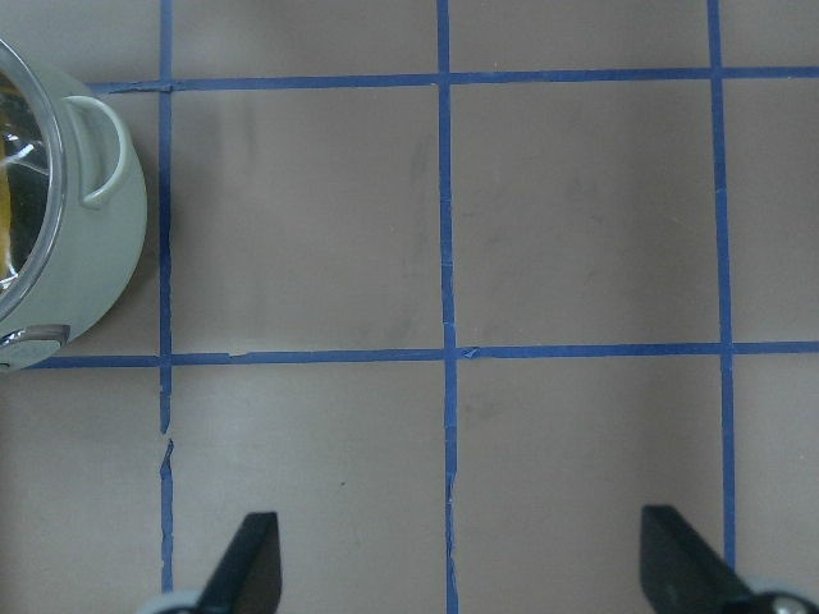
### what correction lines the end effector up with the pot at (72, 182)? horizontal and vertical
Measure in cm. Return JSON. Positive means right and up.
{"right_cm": -23.5, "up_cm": 11.6}

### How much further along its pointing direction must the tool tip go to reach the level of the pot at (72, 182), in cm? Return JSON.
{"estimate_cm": 23.6}

